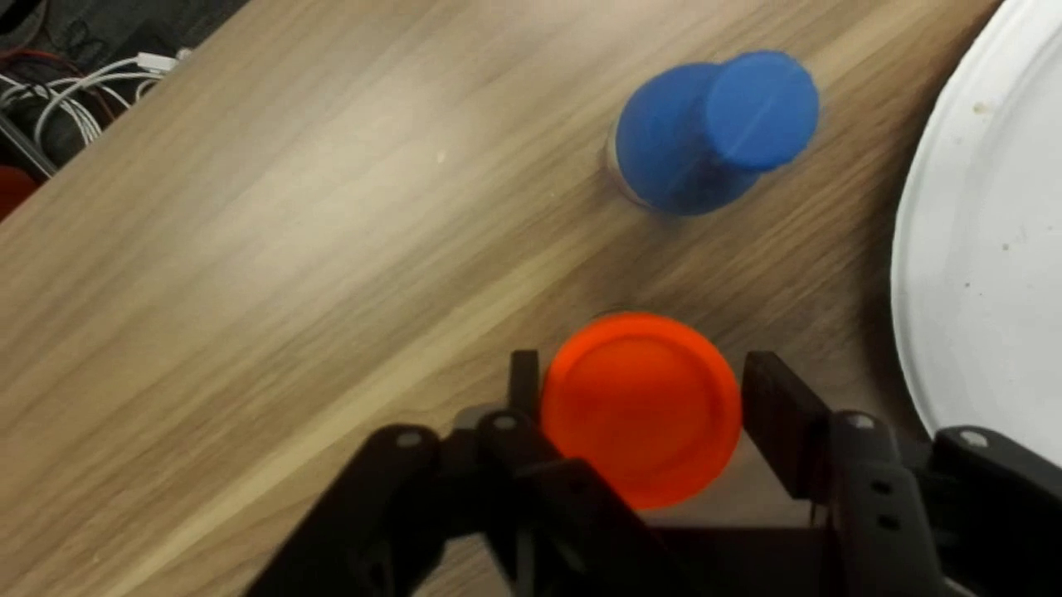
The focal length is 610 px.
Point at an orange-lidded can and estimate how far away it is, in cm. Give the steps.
Location: (641, 414)
Edges: (565, 342), (725, 466)
Size in the image = sqrt((725 - 565)^2 + (466 - 342)^2) = 202 px
True size ≈ 5.2 cm
Distance = focal length * true size / size in the image = 610 * 5.2 / 202 = 15.7 cm
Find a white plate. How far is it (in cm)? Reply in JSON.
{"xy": [991, 216], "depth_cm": 19.0}
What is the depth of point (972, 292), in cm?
19.4
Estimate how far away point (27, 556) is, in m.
0.234
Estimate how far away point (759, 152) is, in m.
0.086
